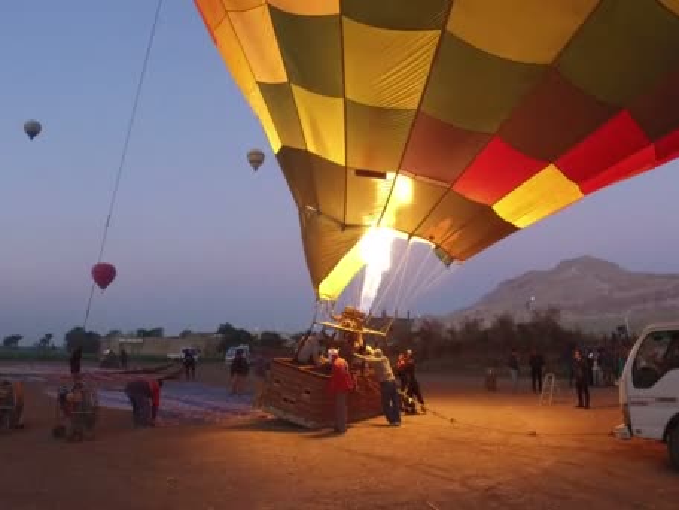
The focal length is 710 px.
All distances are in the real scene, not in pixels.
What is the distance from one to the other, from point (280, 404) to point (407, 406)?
9.47 ft

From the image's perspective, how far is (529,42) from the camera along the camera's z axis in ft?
25.7

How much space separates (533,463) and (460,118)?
4.03m

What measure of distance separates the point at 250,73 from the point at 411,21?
2.83m

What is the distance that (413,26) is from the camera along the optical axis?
309 inches

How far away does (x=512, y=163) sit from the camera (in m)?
9.25

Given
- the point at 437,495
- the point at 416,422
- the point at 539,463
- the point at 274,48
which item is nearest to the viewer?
the point at 437,495

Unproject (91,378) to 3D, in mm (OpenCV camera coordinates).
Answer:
(-3758, 1862, 10650)

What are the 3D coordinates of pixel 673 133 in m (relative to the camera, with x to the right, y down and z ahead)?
(4.23, -1.54, 9.08)

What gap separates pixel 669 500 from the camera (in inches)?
232

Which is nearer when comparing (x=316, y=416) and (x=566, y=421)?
(x=316, y=416)

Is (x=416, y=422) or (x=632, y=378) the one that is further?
(x=416, y=422)

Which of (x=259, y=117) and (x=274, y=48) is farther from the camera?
(x=259, y=117)

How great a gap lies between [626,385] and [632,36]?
373 cm

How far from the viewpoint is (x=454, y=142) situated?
8899 mm

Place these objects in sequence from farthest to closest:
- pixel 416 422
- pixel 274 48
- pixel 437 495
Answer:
pixel 416 422
pixel 274 48
pixel 437 495

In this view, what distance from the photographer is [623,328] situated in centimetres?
2877

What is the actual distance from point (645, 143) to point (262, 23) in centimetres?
508

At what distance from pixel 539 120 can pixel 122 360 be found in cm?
2432

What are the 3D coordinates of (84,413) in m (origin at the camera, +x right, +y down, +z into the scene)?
(-3.14, 1.95, 8.63)

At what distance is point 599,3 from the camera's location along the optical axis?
747 centimetres

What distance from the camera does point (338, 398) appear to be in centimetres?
939

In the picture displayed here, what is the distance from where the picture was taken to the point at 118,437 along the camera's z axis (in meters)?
8.79
